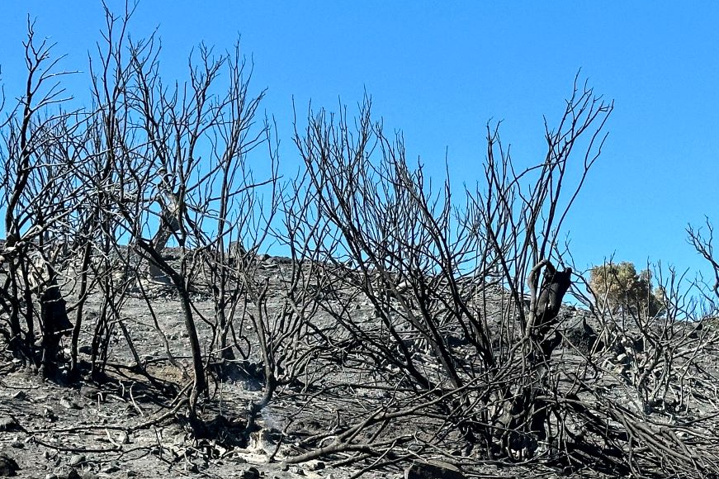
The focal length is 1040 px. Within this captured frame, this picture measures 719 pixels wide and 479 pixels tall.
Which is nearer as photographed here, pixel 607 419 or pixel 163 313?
pixel 607 419

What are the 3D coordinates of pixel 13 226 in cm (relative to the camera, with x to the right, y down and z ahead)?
(-258, -9, 780)

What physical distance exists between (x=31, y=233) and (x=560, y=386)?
14.1ft

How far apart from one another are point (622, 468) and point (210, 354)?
310cm

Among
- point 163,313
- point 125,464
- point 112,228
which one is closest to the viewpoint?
point 125,464

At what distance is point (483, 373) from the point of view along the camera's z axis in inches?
279

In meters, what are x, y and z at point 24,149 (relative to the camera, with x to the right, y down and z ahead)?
(-2.56, -0.68, 8.03)

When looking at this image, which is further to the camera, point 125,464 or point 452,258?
point 452,258

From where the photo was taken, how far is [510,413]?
726 cm

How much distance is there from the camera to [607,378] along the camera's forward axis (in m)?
10.2

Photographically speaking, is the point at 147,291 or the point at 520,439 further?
the point at 147,291

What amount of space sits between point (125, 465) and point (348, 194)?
8.68 feet

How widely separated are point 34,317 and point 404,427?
3.53m

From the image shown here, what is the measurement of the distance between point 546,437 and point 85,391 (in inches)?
135

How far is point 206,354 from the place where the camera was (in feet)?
28.2

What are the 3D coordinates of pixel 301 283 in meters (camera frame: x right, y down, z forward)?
(-0.50, 0.38, 8.94)

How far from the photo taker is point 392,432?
758 cm

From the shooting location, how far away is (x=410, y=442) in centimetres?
725

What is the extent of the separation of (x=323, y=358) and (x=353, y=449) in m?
1.38

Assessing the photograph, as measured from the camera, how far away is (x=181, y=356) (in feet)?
29.0

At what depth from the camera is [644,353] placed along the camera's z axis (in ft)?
32.9

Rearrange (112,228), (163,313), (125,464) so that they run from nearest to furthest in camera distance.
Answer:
(125,464), (112,228), (163,313)

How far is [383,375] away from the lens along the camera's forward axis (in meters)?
7.89
